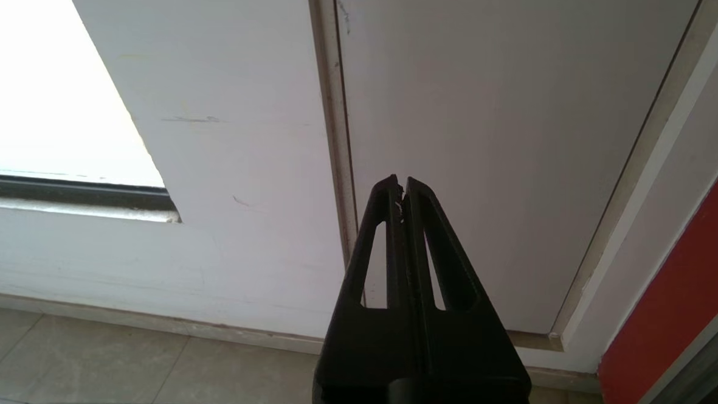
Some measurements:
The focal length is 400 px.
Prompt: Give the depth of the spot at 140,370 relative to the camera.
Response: roughly 1.249m

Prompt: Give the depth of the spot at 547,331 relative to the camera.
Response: roughly 1.015m

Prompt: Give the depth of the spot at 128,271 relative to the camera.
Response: roughly 1.164m

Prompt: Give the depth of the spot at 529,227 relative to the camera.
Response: roughly 0.802m

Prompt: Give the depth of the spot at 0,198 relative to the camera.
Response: roughly 1.092m

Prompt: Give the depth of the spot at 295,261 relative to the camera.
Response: roughly 0.975m

